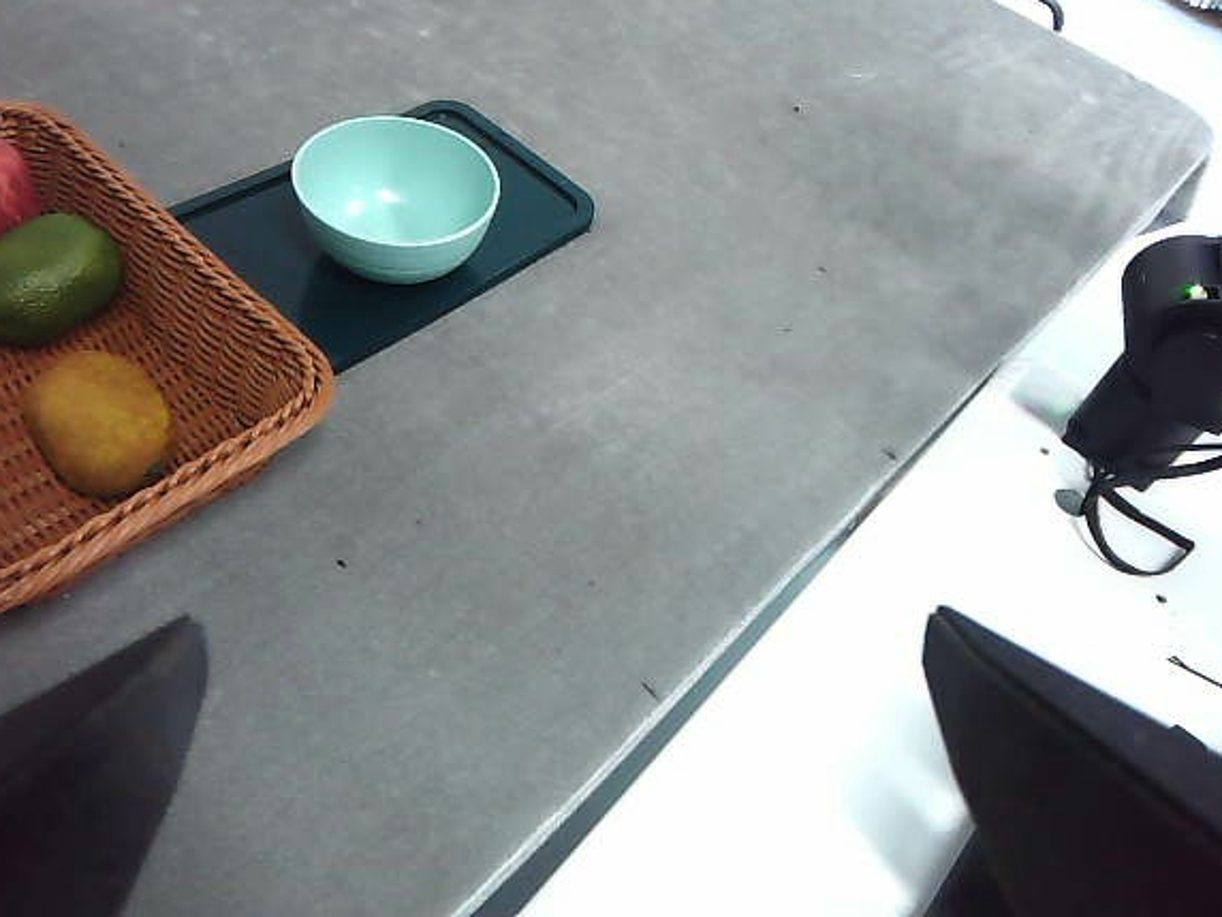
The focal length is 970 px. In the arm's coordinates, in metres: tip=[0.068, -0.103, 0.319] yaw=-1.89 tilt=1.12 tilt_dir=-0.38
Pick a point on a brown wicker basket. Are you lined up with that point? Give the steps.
Brown wicker basket: pixel (227, 366)
Spot straight below the gripper: below the image
Offset right in the image ≈ -0.145 m
Offset up in the image ≈ 0.288 m
Image right, in the arm's axes = (cos(yaw), sin(yaw)) = (cos(-1.89), sin(-1.89)) = (-0.314, -0.949)
Image up, in the arm's axes = (-sin(yaw), cos(yaw)) = (0.949, -0.314)
Move = offset right · image right + offset up · image up = -0.145 · (-0.314, -0.949) + 0.288 · (0.949, -0.314) = (0.319, 0.047) m
Target = tip + move = (0.068, -0.103) + (0.319, 0.047) = (0.387, -0.056) m
Distance to move = √(0.319² + 0.047²) = 0.322 m
Lined up (within 0.02 m)? 0.322 ≥ 0.02, so no
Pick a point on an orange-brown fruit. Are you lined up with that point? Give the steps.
Orange-brown fruit: pixel (101, 424)
Spot straight below the gripper: below the image
Offset right in the image ≈ -0.181 m
Offset up in the image ≈ 0.226 m
Image right, in the arm's axes = (cos(yaw), sin(yaw)) = (cos(-1.89), sin(-1.89)) = (-0.314, -0.949)
Image up, in the arm's axes = (-sin(yaw), cos(yaw)) = (0.949, -0.314)
Move = offset right · image right + offset up · image up = -0.181 · (-0.314, -0.949) + 0.226 · (0.949, -0.314) = (0.271, 0.101) m
Target = tip + move = (0.068, -0.103) + (0.271, 0.101) = (0.339, -0.002) m
Distance to move = √(0.271² + 0.101²) = 0.289 m
Lined up (within 0.02 m)? 0.289 ≥ 0.02, so no
